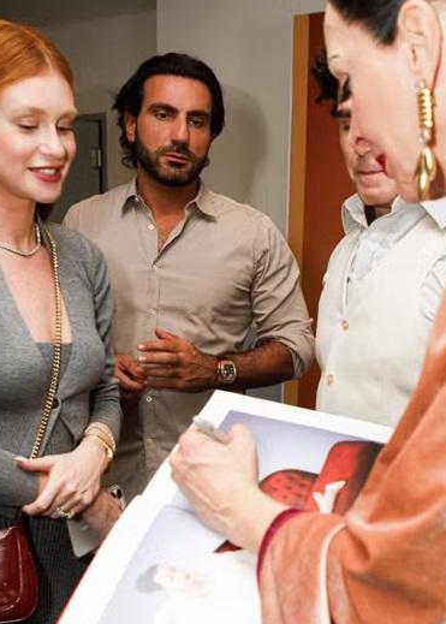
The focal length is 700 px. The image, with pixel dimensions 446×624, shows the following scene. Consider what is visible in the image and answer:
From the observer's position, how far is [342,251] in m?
1.49

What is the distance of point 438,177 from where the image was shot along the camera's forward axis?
0.71 metres

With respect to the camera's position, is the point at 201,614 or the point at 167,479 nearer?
the point at 201,614

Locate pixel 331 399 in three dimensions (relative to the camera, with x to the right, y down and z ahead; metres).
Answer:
(0.20, 0.16, 1.28)

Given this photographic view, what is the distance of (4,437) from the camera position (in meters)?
1.15

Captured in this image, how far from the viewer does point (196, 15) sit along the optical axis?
3.40 meters

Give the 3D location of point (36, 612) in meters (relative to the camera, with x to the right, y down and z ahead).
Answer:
(-0.31, 0.50, 1.15)

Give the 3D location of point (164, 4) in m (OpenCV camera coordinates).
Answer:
(-0.28, -1.47, 3.49)

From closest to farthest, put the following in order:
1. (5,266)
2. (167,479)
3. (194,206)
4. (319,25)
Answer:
(167,479)
(5,266)
(194,206)
(319,25)

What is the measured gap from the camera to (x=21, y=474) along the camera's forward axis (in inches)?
44.0

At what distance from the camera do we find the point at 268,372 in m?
1.91

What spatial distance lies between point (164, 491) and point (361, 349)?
1.64ft

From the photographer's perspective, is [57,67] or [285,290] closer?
[57,67]

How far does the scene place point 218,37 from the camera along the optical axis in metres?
3.34

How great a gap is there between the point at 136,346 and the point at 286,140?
5.51 feet

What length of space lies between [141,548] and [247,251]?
125 cm

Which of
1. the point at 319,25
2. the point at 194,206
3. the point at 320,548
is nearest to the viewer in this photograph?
the point at 320,548

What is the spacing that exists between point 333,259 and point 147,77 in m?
0.92

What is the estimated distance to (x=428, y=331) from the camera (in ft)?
3.72

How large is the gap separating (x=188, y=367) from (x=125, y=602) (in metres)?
0.93

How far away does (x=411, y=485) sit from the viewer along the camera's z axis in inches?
22.1

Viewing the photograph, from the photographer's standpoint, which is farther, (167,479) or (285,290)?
(285,290)

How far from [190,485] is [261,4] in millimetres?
2879
